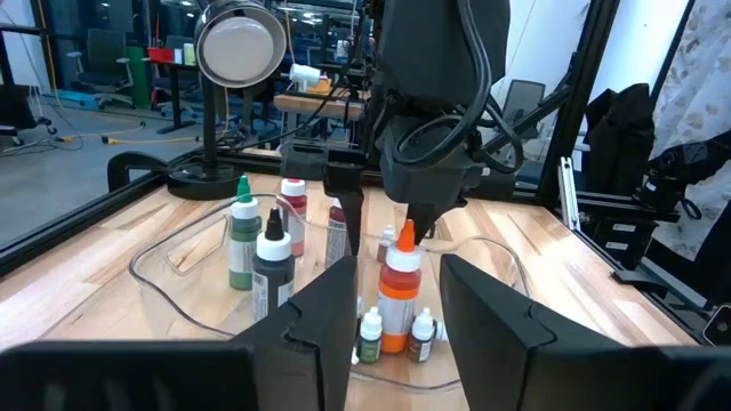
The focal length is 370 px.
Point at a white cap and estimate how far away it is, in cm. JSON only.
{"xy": [423, 329], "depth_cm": 32.2}
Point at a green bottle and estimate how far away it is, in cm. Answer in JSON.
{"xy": [244, 209], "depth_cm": 36.5}
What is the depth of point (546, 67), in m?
4.26
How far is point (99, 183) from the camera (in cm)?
266.6
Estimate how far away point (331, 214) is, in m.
0.43
